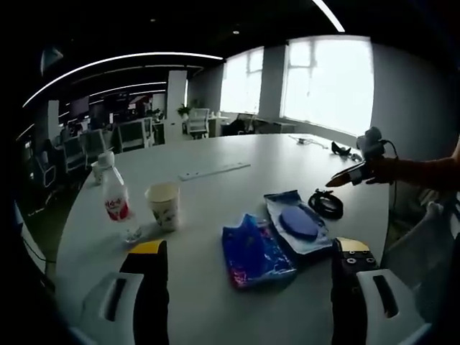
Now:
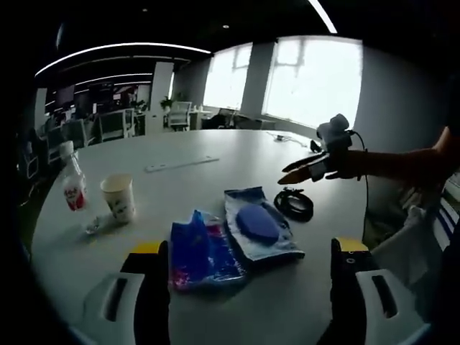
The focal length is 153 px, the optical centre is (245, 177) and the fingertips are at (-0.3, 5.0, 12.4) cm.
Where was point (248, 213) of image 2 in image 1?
[289, 215]
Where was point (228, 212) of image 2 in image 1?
[271, 214]
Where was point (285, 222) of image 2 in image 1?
[321, 221]
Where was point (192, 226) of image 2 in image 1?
[243, 229]
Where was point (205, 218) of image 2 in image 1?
[256, 221]
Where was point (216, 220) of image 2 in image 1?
[263, 222]
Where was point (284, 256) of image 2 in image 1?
[325, 250]
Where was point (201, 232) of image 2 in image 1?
[253, 234]
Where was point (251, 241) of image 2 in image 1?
[296, 238]
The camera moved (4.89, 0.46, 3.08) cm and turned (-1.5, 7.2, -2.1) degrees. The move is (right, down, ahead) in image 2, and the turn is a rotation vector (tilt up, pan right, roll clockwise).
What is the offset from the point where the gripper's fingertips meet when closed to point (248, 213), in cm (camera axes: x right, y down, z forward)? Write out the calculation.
In image 1: (289, 215)
Lens distortion: too large to triangulate
Depth by eye ≈ 31.0 cm
Right of the camera ≈ 0.7 cm
Down from the camera ≈ 7.6 cm
Offset = (right, down, depth) − fingertips = (0.7, 7.6, 31.0) − (-0.3, 5.0, 12.4) = (1.0, 2.6, 18.6) cm
Between the fingers? no
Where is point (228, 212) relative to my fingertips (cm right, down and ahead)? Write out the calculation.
In image 1: (271, 214)
Lens distortion: too large to triangulate
Depth by eye ≈ 30.2 cm
Right of the camera ≈ -3.4 cm
Down from the camera ≈ 7.2 cm
Offset = (right, down, depth) − fingertips = (-3.4, 7.2, 30.2) − (-0.3, 5.0, 12.4) = (-3.1, 2.2, 17.8) cm
Between the fingers? no
